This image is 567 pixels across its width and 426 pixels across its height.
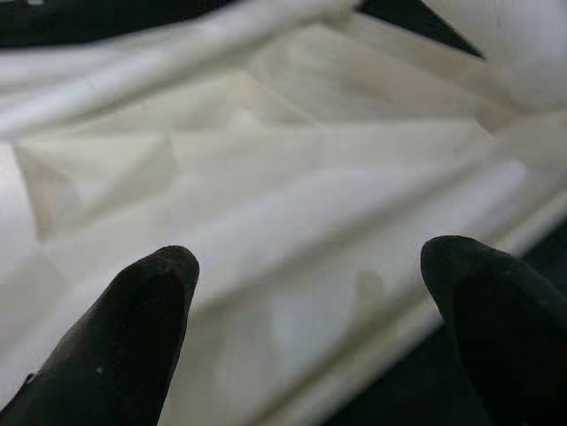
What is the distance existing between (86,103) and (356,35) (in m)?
0.232

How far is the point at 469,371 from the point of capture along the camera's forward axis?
0.075m

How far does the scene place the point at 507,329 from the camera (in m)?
0.070

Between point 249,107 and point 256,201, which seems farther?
point 249,107

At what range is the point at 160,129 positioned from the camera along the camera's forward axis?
0.240m

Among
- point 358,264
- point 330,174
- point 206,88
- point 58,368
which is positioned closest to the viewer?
point 58,368

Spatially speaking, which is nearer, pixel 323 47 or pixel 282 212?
pixel 282 212

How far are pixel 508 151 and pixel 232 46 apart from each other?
217 millimetres

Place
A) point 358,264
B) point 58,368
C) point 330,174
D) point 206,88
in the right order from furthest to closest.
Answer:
point 206,88
point 330,174
point 358,264
point 58,368

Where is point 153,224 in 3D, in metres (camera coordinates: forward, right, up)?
(0.179, -0.067, -0.007)

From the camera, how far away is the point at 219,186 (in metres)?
0.197

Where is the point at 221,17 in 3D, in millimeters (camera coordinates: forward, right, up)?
(289, -54, 157)

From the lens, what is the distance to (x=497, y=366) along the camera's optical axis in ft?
0.229

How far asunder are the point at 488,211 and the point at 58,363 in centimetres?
18.0

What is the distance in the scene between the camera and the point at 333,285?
150 mm

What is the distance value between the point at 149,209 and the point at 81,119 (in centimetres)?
11.0

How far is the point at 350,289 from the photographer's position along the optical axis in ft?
0.480

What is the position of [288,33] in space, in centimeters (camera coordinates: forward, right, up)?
(31.3, 0.1, 15.5)

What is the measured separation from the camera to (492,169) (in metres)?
0.196

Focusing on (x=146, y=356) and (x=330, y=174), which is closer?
(x=146, y=356)

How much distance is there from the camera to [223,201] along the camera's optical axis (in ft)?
0.618

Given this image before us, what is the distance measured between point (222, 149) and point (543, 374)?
193 millimetres

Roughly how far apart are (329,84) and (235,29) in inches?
3.48
